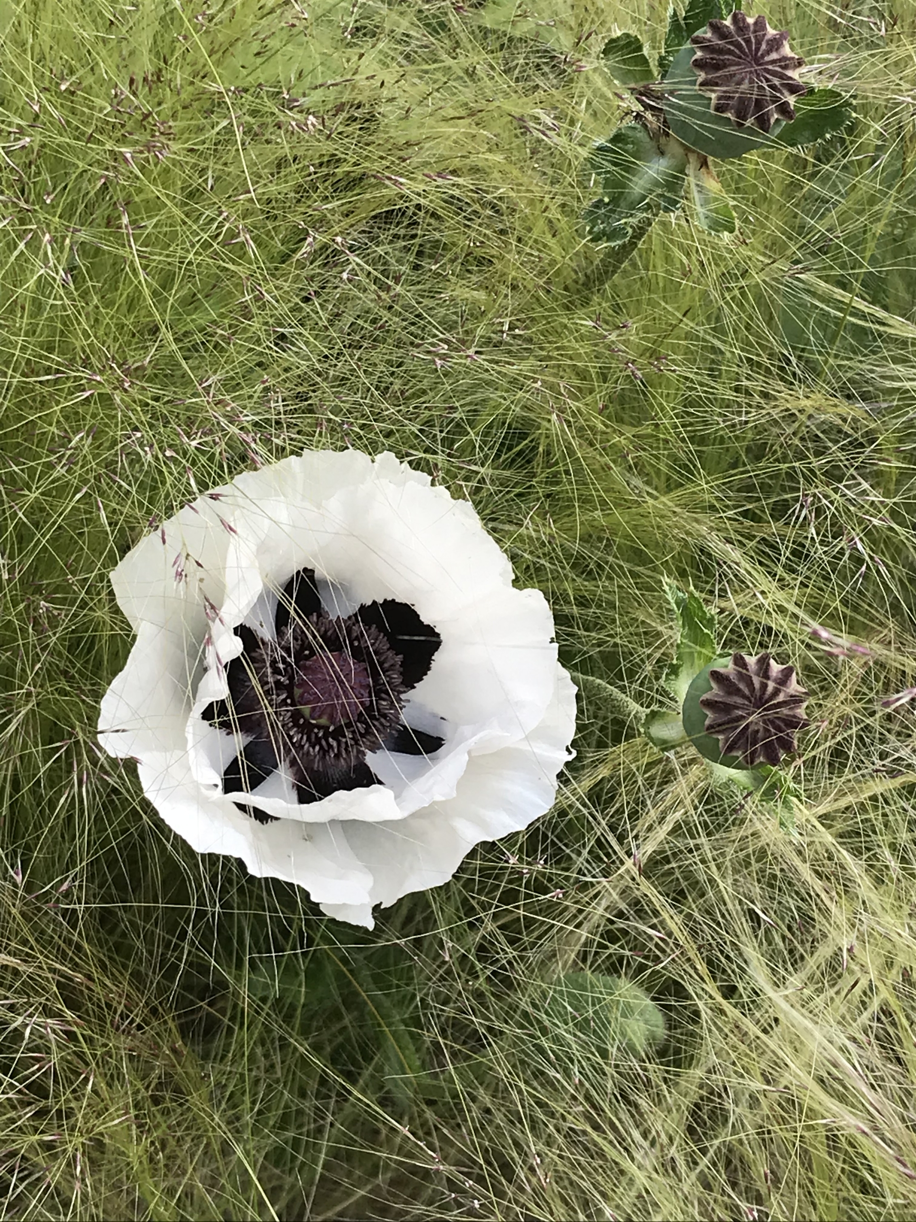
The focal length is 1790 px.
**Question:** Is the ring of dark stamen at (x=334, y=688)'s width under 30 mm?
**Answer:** No

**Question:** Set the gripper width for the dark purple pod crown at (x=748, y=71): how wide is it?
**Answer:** Around 28 mm across.

